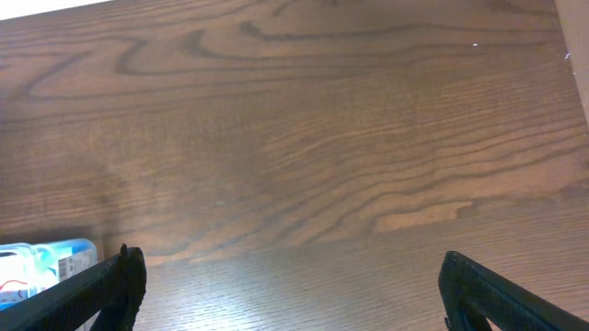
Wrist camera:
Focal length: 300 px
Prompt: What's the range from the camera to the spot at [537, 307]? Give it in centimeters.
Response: It's 6.3 cm away.

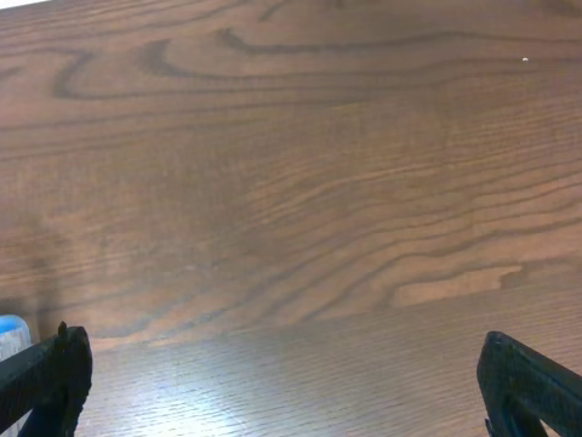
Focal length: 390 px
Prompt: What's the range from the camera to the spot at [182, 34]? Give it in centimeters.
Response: It's 37.9 cm away.

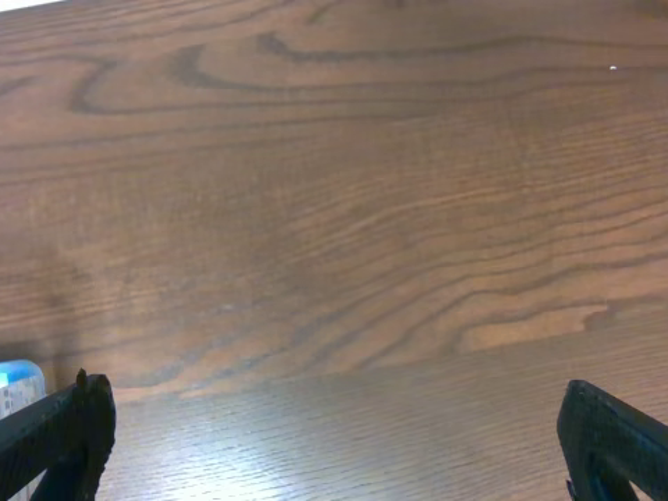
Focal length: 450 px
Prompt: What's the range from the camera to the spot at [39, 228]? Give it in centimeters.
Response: It's 37.5 cm away.

